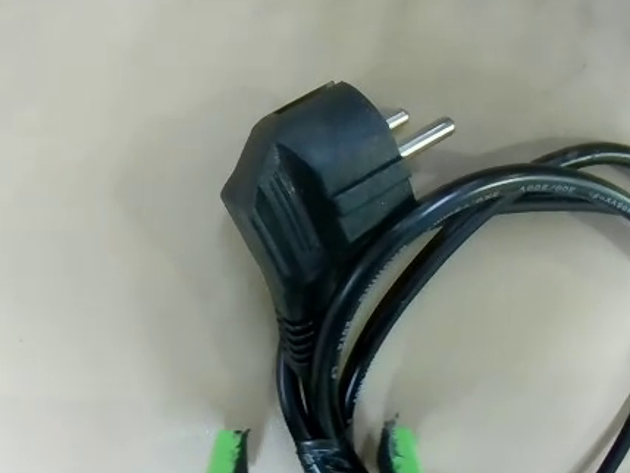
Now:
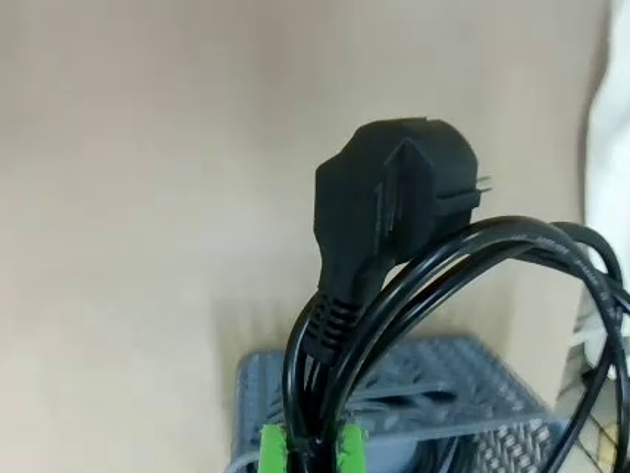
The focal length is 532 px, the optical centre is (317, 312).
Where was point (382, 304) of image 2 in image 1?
moved
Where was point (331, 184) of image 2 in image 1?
moved
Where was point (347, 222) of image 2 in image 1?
moved
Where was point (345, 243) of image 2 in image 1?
moved
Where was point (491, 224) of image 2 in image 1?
moved
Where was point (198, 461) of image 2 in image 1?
out of view
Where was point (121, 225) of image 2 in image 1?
out of view
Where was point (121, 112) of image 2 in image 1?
out of view
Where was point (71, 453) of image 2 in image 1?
out of view
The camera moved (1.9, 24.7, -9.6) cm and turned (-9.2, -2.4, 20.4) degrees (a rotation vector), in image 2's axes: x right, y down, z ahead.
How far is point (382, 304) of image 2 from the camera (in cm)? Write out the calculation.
In image 1: it moved, so can't triangulate
Depth ≈ 12.9 cm
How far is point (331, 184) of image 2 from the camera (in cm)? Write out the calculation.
In image 1: it moved, so can't triangulate
Depth ≈ 13.0 cm
